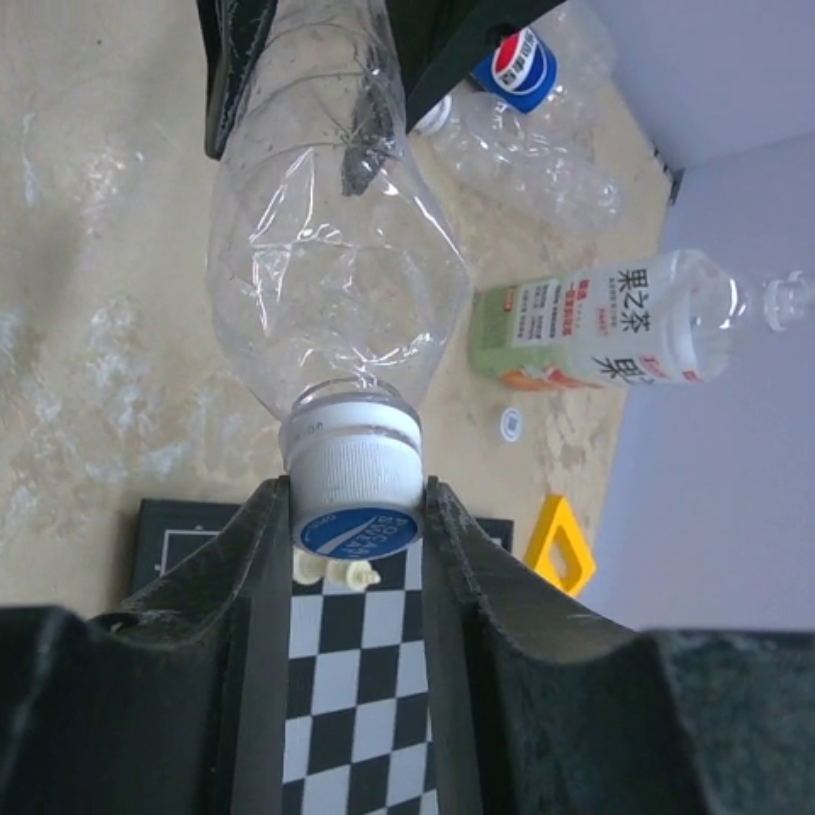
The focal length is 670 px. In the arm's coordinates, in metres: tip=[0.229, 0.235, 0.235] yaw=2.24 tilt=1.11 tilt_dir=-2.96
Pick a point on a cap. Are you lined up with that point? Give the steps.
Cap: pixel (354, 449)
Where the gripper would land, going straight down: (33, 466)
Offset right in the image ~ -0.011 m (as if seen from straight overhead; perspective puts the point's pixel right of the landing spot)
Offset up in the image ~ 0.011 m
Image right, in the arm's axes = (cos(yaw), sin(yaw)) = (cos(2.24), sin(2.24)) = (-0.620, 0.784)
Image up, in the arm's axes = (-sin(yaw), cos(yaw)) = (-0.784, -0.620)
Move = offset right * image right + offset up * image up = -0.011 * (-0.620, 0.784) + 0.011 * (-0.784, -0.620) = (-0.002, -0.015) m
New position = tip + move = (0.229, 0.235) + (-0.002, -0.015) = (0.227, 0.220) m
Distance to move = sqrt((-0.002)**2 + (-0.015)**2) = 0.015 m
Lined up (within 0.02 m)? 0.015 < 0.02, so yes
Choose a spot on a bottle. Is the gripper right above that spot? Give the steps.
Bottle: pixel (666, 318)
Where the gripper would land, going straight down: (33, 466)
Offset right in the image ~ 0.323 m
Offset up in the image ~ 0.090 m
Image right, in the arm's axes = (cos(yaw), sin(yaw)) = (cos(2.24), sin(2.24)) = (-0.620, 0.784)
Image up, in the arm's axes = (-sin(yaw), cos(yaw)) = (-0.784, -0.620)
Move = offset right * image right + offset up * image up = 0.323 * (-0.620, 0.784) + 0.090 * (-0.784, -0.620) = (-0.271, 0.197) m
New position = tip + move = (0.229, 0.235) + (-0.271, 0.197) = (-0.042, 0.432) m
Distance to move = sqrt((-0.271)**2 + 0.197**2) = 0.335 m
Lined up (within 0.02 m)? 0.335 >= 0.02, so no
